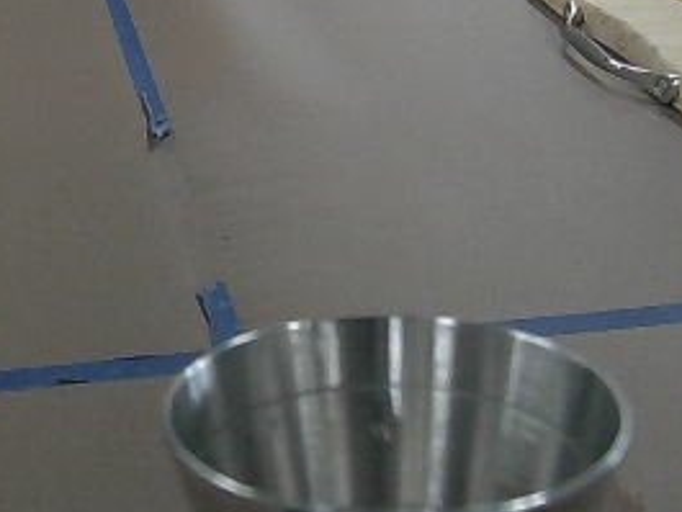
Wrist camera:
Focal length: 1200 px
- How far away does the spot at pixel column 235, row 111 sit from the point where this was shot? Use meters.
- 0.510 meters or so.
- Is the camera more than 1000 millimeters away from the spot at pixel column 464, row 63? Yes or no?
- No.
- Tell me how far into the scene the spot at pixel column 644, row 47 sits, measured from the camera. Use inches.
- Somewhere near 22.4 inches.
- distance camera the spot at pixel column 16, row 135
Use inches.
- The spot at pixel column 16, row 135 sits about 18.7 inches away.
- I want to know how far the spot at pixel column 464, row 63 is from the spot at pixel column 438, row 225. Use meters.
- approx 0.170 meters
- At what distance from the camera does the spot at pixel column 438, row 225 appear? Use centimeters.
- That's 43.0 centimeters.
